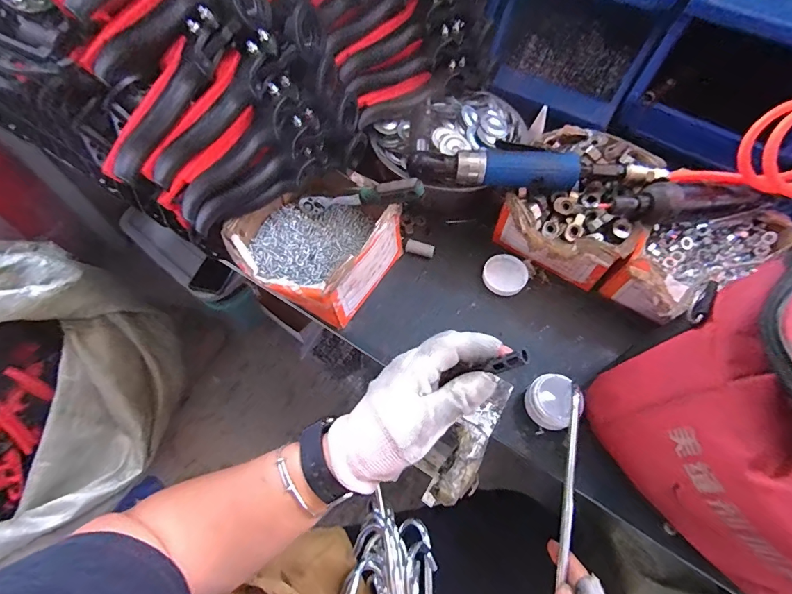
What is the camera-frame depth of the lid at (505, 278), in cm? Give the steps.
Edges: (481, 275), (529, 275)
Physical span across the view ≈ 5.6 cm
Span in pixels = 529 - 481 = 48 px
Focal length ≈ 400 px
Depth = focal length · physical span / span in pixels = 400 · 5.6 / 48 = 46.7 cm
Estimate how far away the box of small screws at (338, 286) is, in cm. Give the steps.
Edges: (222, 240), (402, 240)
Physical span across the view ≈ 19.9 cm
Span in pixels = 402 - 222 = 180 px
Depth = focal length · physical span / span in pixels = 400 · 19.9 / 180 = 44.2 cm
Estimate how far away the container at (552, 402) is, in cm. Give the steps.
Edges: (550, 373), (550, 430)
Physical span across the view ≈ 5.6 cm
Span in pixels = 430 - 373 = 57 px
Depth = focal length · physical span / span in pixels = 400 · 5.6 / 57 = 39.3 cm
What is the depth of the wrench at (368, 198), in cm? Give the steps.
Edges: (299, 208), (424, 186)
Physical span across the view ≈ 14.1 cm
Span in pixels = √((424 - 299)² + (208 - 186)²) = 127 px
Depth = focal length · physical span / span in pixels = 400 · 14.1 / 127 = 44.4 cm
